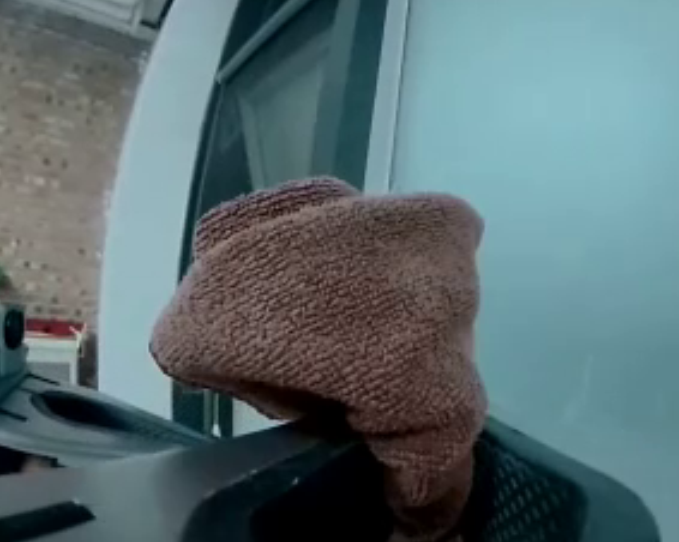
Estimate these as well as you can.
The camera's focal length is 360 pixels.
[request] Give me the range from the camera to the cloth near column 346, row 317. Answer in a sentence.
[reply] From where the picture was taken, the cloth near column 346, row 317 is about 75mm away.
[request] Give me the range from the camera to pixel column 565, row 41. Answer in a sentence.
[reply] From where the picture was taken, pixel column 565, row 41 is about 354mm away.
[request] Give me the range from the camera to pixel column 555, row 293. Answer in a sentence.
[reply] From where the picture was taken, pixel column 555, row 293 is about 360mm away.
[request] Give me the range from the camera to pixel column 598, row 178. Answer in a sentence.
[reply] From where the picture was taken, pixel column 598, row 178 is about 323mm away.
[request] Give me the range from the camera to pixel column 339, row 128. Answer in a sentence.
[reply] From where the picture was taken, pixel column 339, row 128 is about 550mm away.
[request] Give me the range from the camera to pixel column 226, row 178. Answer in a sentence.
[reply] From where the picture was taken, pixel column 226, row 178 is about 1302mm away.
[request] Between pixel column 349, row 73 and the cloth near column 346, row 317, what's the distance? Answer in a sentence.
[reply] The 3D distance between pixel column 349, row 73 and the cloth near column 346, row 317 comes to 581mm.
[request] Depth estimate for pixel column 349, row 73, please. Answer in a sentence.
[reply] Pixel column 349, row 73 appears at a camera distance of 551mm.
